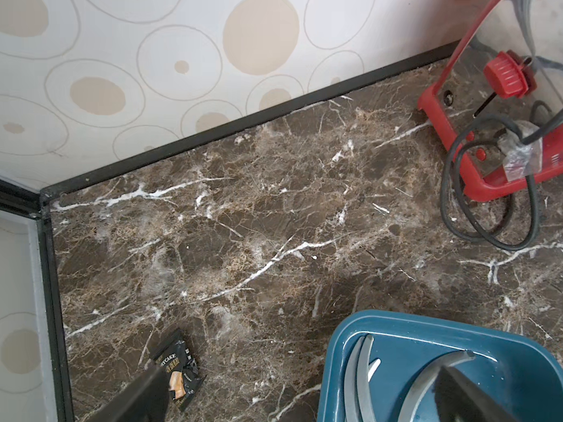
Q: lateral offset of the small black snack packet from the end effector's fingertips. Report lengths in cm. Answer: left by 16.2 centimeters
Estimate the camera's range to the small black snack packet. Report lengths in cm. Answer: 33.9 centimeters
